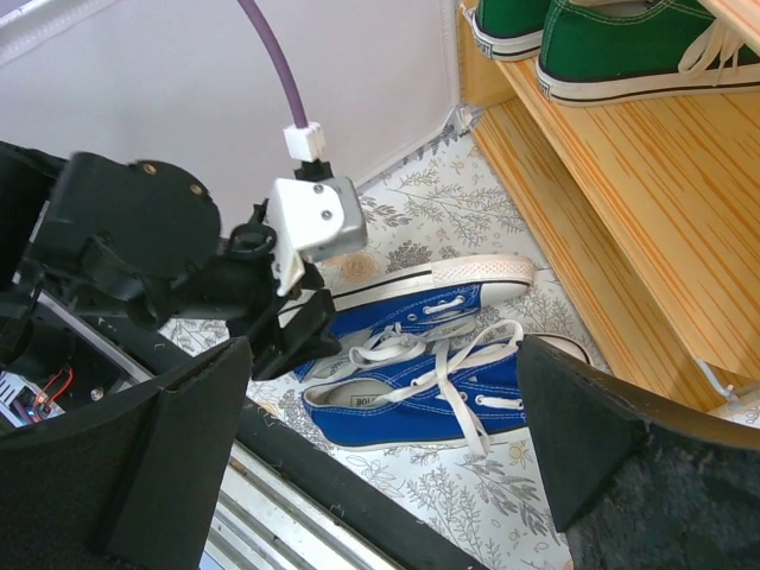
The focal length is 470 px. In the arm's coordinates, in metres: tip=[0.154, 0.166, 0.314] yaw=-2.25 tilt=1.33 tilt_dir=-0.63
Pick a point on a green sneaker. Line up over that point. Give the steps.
Green sneaker: pixel (606, 54)
Spot straight below the gripper: (455, 455)
Offset right in the picture ≈ 0.141 m
Offset up in the picture ≈ 0.252 m
Picture right, in the arm's axes = (cos(yaw), sin(yaw)) = (cos(-2.25), sin(-2.25)) = (-0.628, -0.778)
Picture up, in the arm's axes = (-sin(yaw), cos(yaw)) = (0.778, -0.628)
Move = offset right * picture right + offset up * picture up = 0.141 * (-0.628, -0.778) + 0.252 * (0.778, -0.628) = (0.108, -0.268) m
Goal = tip + move = (0.154, 0.166) + (0.108, -0.268) = (0.262, -0.102) m
Distance to move = sqrt(0.108^2 + (-0.268)^2) = 0.289 m
Lined up before moving (within 0.02 m)? 0.289 >= 0.02, so no
